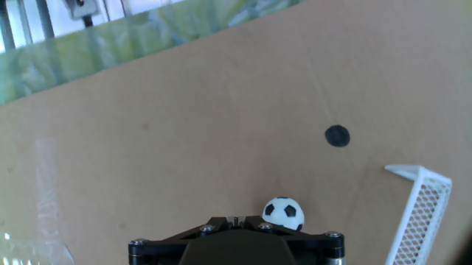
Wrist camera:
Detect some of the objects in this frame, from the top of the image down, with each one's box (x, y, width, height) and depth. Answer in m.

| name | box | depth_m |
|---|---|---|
| white toy soccer goal | [385, 165, 67, 100] | 0.304 |
| small soccer ball | [263, 197, 42, 34] | 0.275 |

